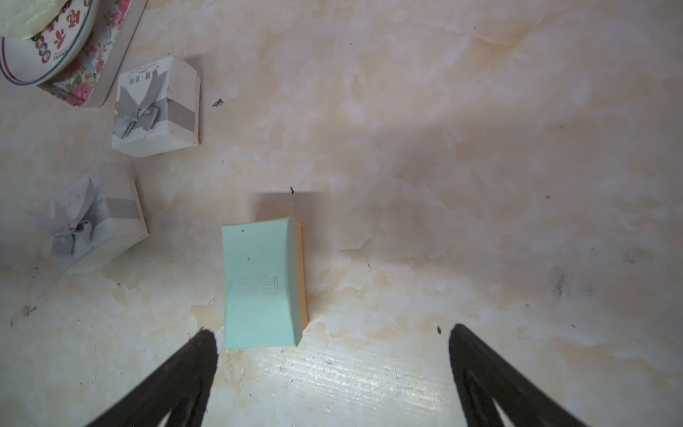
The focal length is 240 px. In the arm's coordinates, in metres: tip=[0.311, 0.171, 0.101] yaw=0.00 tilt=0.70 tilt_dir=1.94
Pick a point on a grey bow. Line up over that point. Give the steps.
Grey bow: at (133, 113)
Spot straight below the gripper: (369, 300)
Offset right in the image: about -0.204 m
Offset up in the image: about 0.147 m
Image right, in the arm's axes = (cos(yaw), sin(yaw)) = (cos(0.00), sin(0.00)) = (1.000, 0.000)
Image up, in the arm's axes = (-sin(yaw), cos(yaw)) = (0.000, 1.000)
Move = offset right * image right + offset up * image up = -0.204 * (1.000, 0.000) + 0.147 * (0.000, 1.000) = (-0.204, 0.147) m
Goal = tip + move = (0.311, 0.171) + (-0.204, 0.147) = (0.107, 0.318) m
Distance to move = sqrt((-0.204)^2 + 0.147^2) = 0.251 m
Already lined up (within 0.02 m)? 0.251 >= 0.02, so no
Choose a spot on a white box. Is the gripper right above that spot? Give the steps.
White box: at (174, 132)
Spot straight below the gripper: (369, 300)
Offset right in the image: about -0.164 m
Offset up in the image: about 0.129 m
Image right, in the arm's axes = (cos(yaw), sin(yaw)) = (cos(0.00), sin(0.00)) = (1.000, 0.000)
Image up, in the arm's axes = (-sin(yaw), cos(yaw)) = (0.000, 1.000)
Move = offset right * image right + offset up * image up = -0.164 * (1.000, 0.000) + 0.129 * (0.000, 1.000) = (-0.164, 0.129) m
Goal = tip + move = (0.311, 0.171) + (-0.164, 0.129) = (0.147, 0.300) m
Distance to move = sqrt((-0.164)^2 + 0.129^2) = 0.209 m
Lined up (within 0.02 m)? 0.209 >= 0.02, so no
